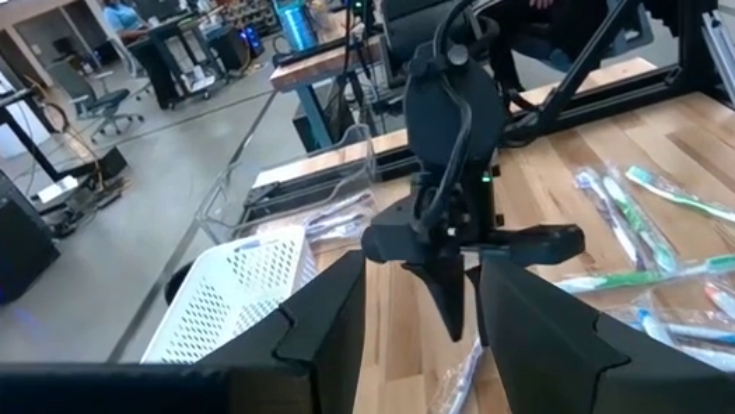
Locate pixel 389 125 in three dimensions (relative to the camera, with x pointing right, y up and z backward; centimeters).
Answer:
(13.5, 48.9, -270.4)

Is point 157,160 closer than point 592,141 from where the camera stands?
No

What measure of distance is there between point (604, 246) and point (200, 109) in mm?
5451

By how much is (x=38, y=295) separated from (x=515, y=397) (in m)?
3.537

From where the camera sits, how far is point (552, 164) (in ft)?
2.028

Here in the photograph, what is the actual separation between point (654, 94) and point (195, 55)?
598.4 centimetres

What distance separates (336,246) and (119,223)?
333.0 centimetres

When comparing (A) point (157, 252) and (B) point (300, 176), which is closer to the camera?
(B) point (300, 176)

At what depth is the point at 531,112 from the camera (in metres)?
0.707

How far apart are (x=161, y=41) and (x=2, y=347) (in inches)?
155.51

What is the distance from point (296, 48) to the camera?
187.6 cm

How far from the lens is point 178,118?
5352mm

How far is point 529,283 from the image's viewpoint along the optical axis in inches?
3.39

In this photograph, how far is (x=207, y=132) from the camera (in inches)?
178.08

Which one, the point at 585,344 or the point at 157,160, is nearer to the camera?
the point at 585,344

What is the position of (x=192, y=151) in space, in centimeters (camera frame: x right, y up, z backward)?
(-159.2, 50.5, -418.3)

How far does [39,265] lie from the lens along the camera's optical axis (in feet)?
10.403

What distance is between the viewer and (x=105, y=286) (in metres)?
2.707

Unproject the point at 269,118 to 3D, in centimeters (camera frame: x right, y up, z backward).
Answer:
(-89.8, 81.8, -419.8)

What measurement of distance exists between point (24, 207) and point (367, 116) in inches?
96.43

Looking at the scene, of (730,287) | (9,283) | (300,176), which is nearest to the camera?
(730,287)

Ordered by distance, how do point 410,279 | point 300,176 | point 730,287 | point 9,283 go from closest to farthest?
point 730,287 < point 410,279 < point 300,176 < point 9,283

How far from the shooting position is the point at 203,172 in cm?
365.8
